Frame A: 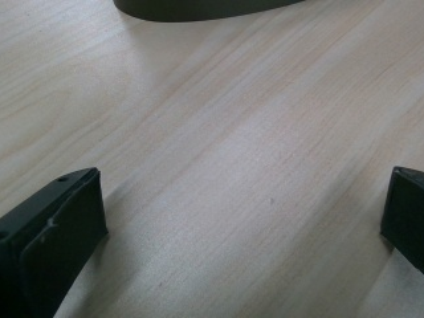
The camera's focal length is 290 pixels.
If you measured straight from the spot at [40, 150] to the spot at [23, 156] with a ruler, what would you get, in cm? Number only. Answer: 0.6
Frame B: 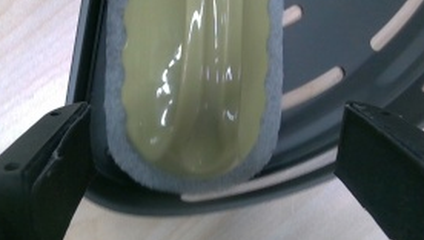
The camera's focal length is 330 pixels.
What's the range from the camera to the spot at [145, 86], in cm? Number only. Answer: 13.2
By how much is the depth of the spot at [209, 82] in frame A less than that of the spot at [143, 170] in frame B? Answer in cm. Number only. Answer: 2.0
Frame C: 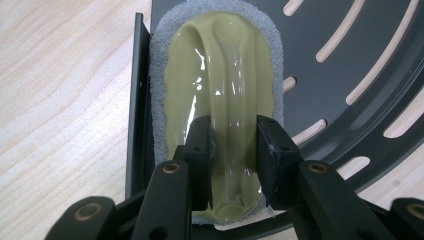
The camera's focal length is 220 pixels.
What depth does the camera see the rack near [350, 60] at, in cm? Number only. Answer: 16.0
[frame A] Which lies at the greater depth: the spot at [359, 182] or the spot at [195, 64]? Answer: spot at [195, 64]
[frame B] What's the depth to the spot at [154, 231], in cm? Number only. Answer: 17.3
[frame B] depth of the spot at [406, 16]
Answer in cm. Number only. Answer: 19.2
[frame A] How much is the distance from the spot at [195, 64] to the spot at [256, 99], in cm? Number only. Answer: 3.2
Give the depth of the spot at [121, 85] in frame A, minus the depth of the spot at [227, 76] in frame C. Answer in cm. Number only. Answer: 3.0
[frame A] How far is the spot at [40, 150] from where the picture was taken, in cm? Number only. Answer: 10.9
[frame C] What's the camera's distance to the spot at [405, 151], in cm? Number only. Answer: 13.1
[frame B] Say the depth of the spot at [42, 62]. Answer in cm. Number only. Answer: 15.5
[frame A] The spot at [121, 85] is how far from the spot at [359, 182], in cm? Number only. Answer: 10.2
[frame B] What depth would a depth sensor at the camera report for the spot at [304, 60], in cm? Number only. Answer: 18.2
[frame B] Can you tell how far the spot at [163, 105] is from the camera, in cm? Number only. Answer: 13.0
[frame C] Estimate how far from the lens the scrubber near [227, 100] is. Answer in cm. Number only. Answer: 9.2
